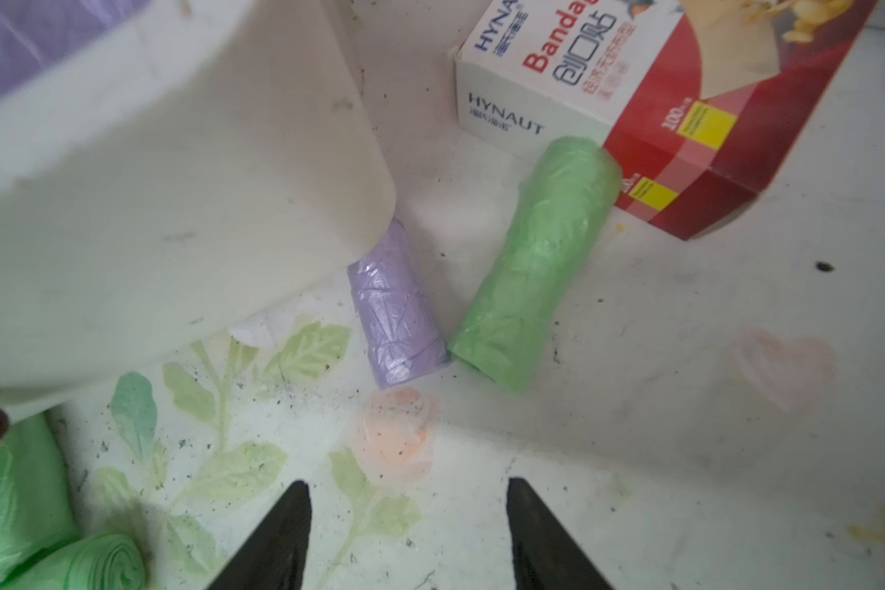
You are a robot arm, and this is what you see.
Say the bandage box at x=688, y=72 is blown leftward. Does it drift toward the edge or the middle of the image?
the middle
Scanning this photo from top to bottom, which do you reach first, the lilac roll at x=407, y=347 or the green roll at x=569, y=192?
the green roll
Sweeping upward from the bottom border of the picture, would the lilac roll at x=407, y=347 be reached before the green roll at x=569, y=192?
yes
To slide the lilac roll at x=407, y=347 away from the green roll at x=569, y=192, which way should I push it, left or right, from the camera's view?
left
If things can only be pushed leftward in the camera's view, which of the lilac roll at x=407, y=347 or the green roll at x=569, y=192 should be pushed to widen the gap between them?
the lilac roll
